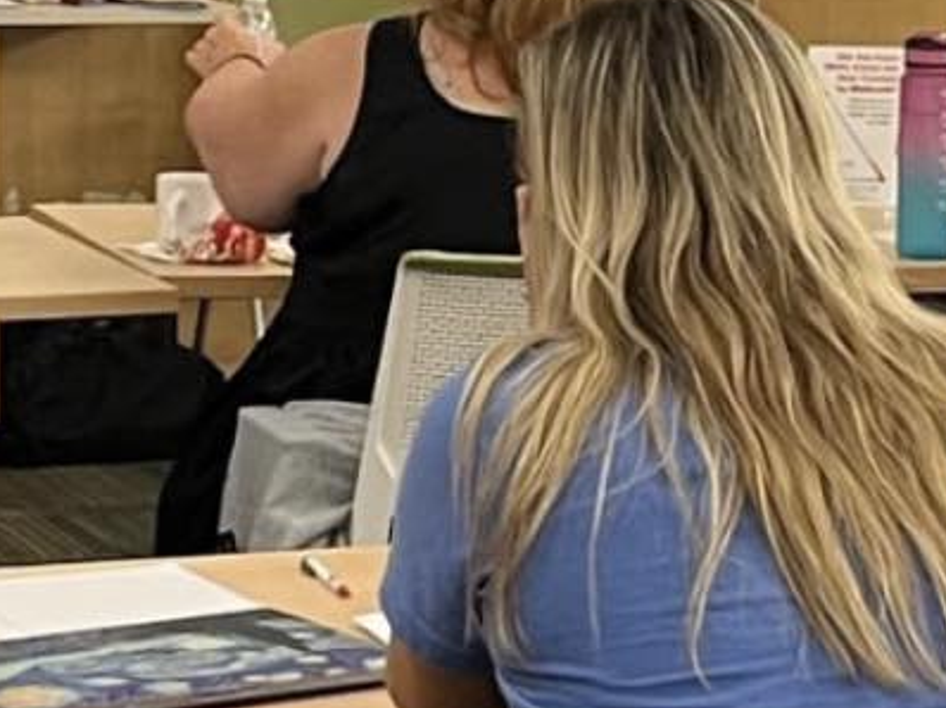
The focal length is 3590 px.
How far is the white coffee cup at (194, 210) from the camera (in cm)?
452.3
